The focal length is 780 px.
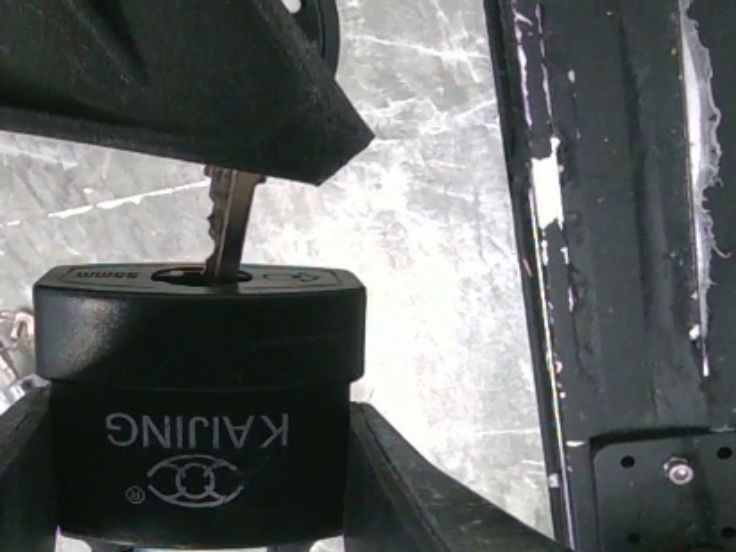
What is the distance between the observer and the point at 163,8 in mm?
113

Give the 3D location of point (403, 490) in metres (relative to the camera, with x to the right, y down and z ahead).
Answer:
(0.004, 0.027, 0.098)

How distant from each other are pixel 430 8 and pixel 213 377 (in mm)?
256

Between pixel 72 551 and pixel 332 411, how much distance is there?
35.3 cm

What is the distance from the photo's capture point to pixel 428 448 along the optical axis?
0.386m

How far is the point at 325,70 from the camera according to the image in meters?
0.124

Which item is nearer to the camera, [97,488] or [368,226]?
[97,488]

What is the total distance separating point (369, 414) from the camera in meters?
0.133

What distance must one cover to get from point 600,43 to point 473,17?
0.052 metres

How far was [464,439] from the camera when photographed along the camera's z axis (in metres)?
0.384

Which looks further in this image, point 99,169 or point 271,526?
point 99,169

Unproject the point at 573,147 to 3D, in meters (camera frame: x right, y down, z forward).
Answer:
(0.085, -0.053, 0.348)

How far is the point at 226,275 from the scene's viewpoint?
13.3cm

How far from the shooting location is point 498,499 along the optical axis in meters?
0.390

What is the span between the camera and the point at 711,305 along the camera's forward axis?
0.356 m

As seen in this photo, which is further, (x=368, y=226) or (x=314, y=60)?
(x=368, y=226)

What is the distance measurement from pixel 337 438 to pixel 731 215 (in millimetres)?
267

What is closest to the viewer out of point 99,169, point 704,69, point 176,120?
point 176,120

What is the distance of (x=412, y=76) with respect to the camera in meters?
0.345

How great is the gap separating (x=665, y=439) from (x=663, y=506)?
3.2 cm

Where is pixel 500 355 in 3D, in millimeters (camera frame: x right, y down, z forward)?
(60, 38, 373)

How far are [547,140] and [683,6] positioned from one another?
69mm

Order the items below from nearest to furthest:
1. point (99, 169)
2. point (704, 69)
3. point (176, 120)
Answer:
point (176, 120)
point (704, 69)
point (99, 169)
